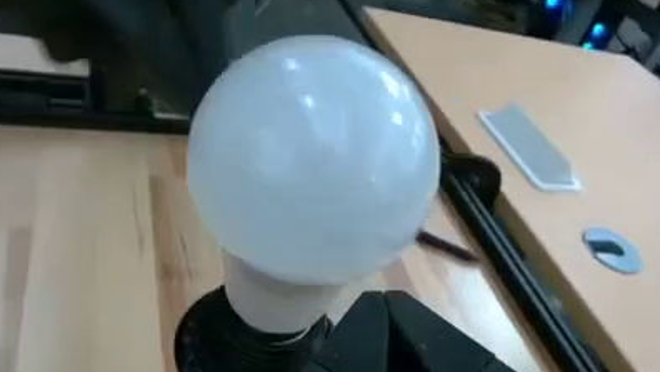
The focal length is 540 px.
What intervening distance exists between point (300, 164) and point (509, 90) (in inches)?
34.71

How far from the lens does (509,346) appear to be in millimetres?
470

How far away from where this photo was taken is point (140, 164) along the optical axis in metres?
0.528

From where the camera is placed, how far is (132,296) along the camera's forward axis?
1.338 feet

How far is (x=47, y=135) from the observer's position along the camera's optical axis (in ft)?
1.723

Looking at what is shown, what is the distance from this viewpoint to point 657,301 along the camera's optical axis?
0.571 m

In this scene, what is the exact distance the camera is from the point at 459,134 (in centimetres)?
74.3

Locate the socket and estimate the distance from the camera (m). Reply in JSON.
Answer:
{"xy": [224, 362], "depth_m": 0.158}

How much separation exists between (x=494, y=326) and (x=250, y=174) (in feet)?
1.423

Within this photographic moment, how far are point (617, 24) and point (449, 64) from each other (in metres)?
2.585

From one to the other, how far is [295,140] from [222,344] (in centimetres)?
8.4

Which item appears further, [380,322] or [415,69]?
[415,69]

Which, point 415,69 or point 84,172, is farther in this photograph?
point 415,69

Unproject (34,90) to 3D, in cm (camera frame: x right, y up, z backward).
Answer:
(-29.0, 9.3, -54.6)

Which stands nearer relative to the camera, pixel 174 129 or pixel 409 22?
pixel 174 129

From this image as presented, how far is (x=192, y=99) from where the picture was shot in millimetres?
164

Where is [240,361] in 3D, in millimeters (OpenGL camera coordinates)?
(-26, -52, -158)

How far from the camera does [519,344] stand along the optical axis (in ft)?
1.552
